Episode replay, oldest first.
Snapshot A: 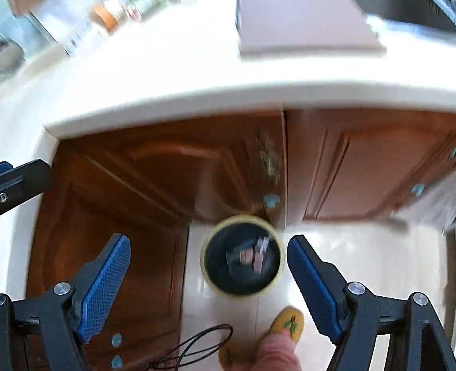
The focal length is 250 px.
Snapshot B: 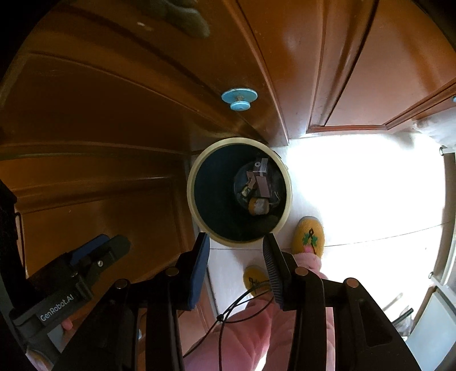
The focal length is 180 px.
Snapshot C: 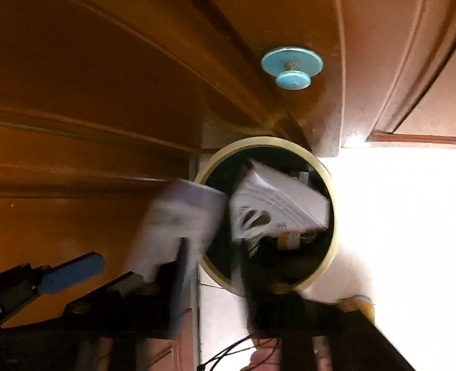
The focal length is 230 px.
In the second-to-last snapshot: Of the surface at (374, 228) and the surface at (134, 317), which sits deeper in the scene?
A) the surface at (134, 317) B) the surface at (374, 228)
B)
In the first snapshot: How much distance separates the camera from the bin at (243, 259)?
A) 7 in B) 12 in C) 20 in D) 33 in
D)
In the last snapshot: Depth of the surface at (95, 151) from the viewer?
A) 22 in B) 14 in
B)
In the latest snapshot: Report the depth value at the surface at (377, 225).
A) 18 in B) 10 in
A)
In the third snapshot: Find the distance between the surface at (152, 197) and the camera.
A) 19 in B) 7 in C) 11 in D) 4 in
A)
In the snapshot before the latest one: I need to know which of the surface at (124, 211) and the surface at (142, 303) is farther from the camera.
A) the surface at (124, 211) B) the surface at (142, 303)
A)
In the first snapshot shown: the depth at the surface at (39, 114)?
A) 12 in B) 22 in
A)
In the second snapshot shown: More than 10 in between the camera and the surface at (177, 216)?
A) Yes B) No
A)
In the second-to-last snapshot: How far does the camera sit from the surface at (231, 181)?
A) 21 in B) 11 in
A)
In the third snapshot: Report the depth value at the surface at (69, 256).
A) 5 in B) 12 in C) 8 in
B)
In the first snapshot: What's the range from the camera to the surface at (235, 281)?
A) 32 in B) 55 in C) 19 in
A)
